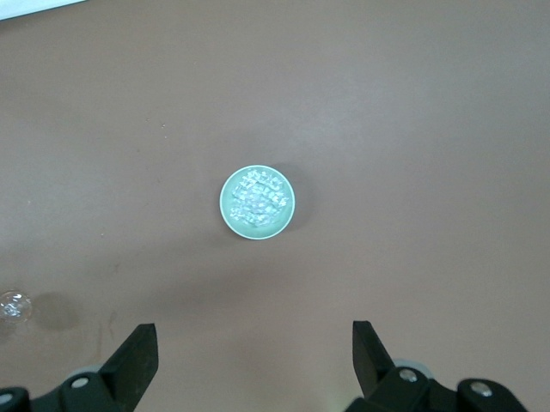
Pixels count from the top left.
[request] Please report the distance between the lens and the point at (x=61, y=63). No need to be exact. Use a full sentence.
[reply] The point at (x=61, y=63) sits 63 cm from the camera.
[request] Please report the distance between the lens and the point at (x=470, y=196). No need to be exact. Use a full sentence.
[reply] The point at (x=470, y=196) sits 64 cm from the camera.
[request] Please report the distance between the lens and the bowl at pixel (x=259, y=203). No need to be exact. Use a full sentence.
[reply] The bowl at pixel (x=259, y=203) sits 62 cm from the camera.
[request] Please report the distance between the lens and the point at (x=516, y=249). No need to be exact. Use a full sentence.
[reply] The point at (x=516, y=249) sits 65 cm from the camera.
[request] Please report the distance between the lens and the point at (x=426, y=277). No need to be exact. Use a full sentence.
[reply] The point at (x=426, y=277) sits 66 cm from the camera.
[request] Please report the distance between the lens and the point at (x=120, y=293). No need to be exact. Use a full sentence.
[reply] The point at (x=120, y=293) sits 68 cm from the camera.
